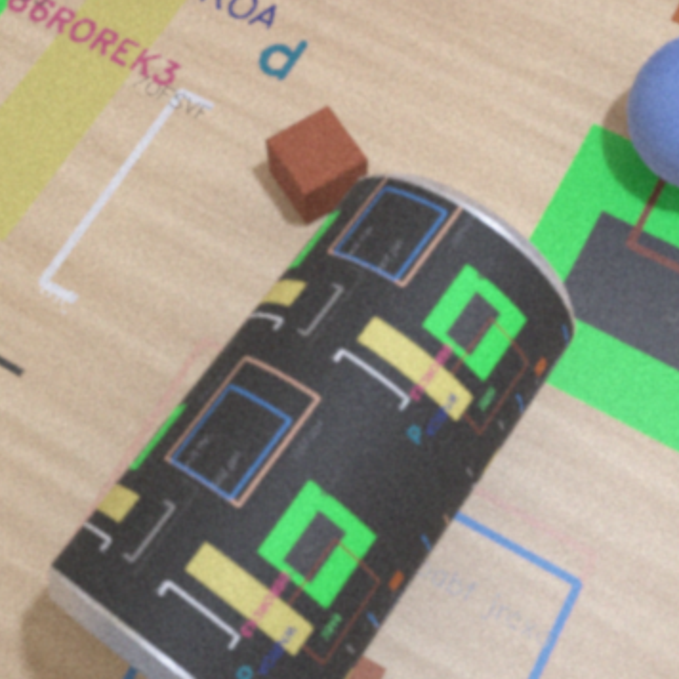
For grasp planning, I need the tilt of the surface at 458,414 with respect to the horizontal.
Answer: About 45 deg
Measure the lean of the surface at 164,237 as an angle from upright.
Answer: About 90 deg
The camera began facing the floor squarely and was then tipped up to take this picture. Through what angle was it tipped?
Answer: About 20 deg
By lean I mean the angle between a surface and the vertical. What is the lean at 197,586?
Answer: About 88 deg
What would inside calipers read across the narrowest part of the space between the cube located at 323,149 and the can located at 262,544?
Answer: About 1.4 centimetres
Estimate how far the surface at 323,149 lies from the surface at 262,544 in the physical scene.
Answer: About 12.2 centimetres
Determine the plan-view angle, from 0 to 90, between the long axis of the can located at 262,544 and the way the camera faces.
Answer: About 37 deg
